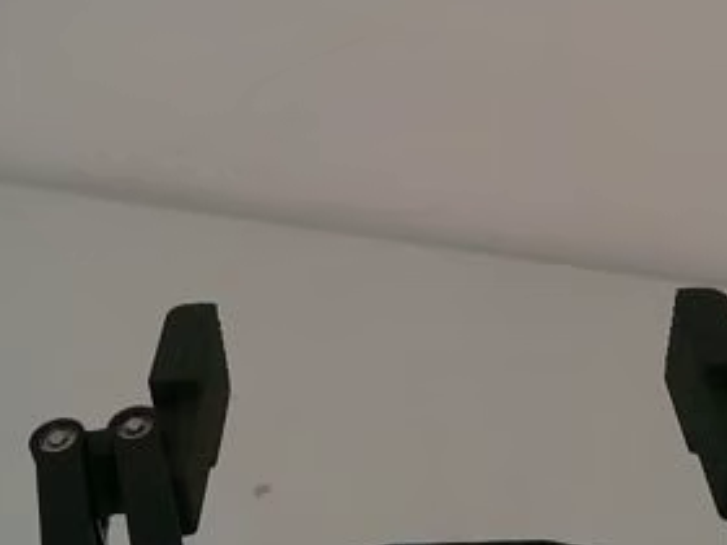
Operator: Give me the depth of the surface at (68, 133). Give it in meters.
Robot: 0.489 meters.
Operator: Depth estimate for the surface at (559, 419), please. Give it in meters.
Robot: 0.369 meters.
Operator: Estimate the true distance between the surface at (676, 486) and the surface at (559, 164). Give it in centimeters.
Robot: 15.3 centimeters.
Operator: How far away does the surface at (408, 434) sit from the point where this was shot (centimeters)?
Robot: 36.1 centimeters.
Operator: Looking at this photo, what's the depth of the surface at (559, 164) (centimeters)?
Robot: 43.8 centimeters.
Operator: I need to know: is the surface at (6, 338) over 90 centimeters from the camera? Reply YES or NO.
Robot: NO.
